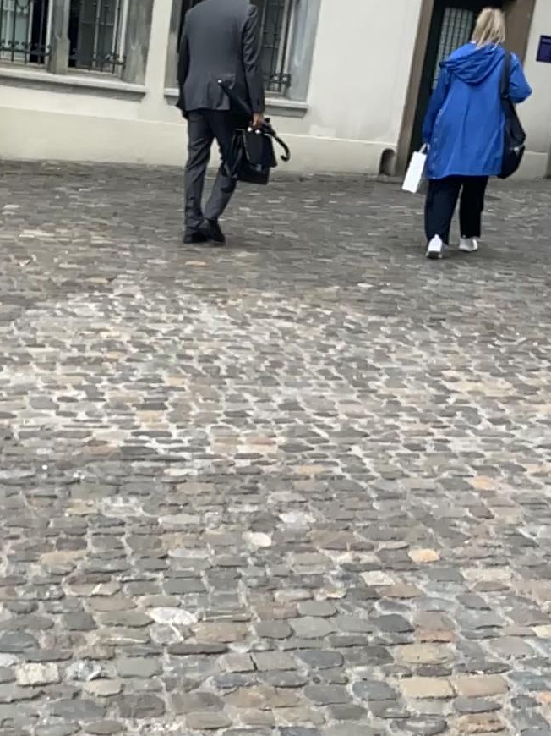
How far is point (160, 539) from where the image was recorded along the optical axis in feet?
11.8

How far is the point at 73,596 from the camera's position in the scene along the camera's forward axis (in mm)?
3179

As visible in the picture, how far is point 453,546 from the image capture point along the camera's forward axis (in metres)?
3.76

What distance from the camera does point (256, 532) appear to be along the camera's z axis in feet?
12.1

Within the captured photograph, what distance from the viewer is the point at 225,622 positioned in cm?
312

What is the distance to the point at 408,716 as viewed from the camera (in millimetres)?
2757

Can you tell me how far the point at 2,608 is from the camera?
3.07 meters
